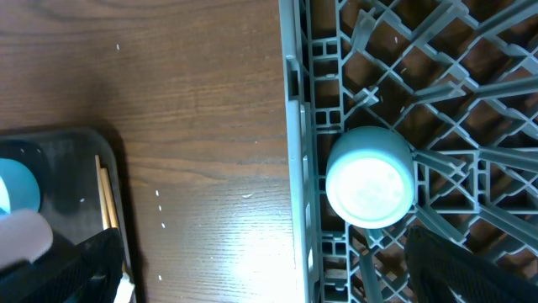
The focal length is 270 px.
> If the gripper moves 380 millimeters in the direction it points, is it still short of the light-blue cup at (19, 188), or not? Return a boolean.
False
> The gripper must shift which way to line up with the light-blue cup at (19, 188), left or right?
Left.
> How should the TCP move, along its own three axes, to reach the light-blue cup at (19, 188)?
Left by 317 millimeters, down by 116 millimeters, forward by 220 millimeters.
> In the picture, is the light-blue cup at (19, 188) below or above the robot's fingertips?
Above.
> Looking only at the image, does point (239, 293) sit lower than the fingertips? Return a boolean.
True.
